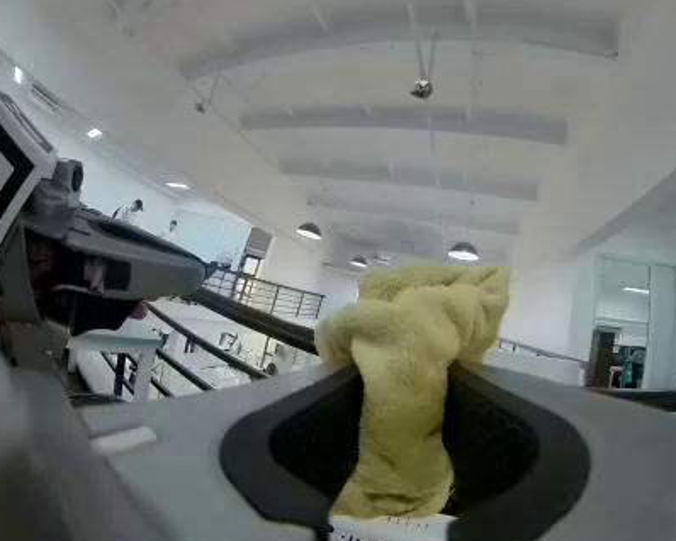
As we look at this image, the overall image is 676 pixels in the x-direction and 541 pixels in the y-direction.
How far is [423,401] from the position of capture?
9.0 centimetres

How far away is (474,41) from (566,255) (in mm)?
2535

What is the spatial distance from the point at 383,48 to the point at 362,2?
487mm

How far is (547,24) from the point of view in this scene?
1.061m

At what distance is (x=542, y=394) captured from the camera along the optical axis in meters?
0.060

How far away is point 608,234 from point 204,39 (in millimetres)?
4935

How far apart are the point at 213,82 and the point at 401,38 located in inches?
104.77

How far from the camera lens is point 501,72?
1755mm

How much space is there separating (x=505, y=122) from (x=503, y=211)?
75.12 inches

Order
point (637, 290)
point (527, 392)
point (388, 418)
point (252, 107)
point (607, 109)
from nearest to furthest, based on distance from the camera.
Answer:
1. point (527, 392)
2. point (388, 418)
3. point (607, 109)
4. point (637, 290)
5. point (252, 107)

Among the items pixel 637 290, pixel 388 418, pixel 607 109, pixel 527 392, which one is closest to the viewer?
pixel 527 392

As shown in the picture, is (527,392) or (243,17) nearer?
(527,392)

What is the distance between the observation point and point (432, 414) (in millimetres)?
91

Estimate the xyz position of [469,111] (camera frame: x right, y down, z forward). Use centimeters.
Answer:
(147.8, -190.0, 240.7)

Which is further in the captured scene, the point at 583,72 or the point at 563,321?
the point at 563,321

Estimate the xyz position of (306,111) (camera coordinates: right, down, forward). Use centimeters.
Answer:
(-56.3, -229.1, 342.8)

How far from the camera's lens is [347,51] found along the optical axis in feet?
7.024

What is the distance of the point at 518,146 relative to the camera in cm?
254.5

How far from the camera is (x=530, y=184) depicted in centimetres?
312.7

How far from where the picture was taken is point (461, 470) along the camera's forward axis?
82 millimetres

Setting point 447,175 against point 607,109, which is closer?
point 607,109

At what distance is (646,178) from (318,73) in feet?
11.268

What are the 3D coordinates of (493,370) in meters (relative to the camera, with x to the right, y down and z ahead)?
(0.055, 0.040, 0.082)
